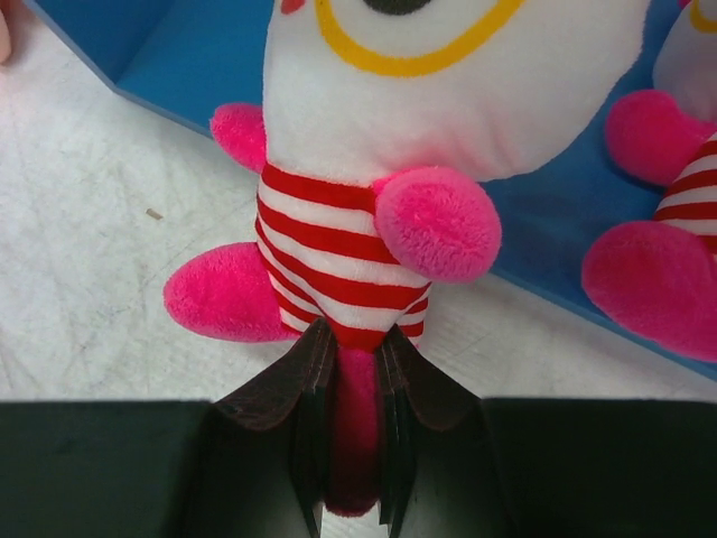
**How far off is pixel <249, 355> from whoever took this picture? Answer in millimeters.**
215 mm

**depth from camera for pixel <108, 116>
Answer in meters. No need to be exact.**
0.26 m

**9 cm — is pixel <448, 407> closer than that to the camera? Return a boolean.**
true

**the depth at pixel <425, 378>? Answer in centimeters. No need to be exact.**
9 cm

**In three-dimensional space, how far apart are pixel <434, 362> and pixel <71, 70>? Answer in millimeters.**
277 mm

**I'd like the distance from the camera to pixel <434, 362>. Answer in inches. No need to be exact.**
8 in

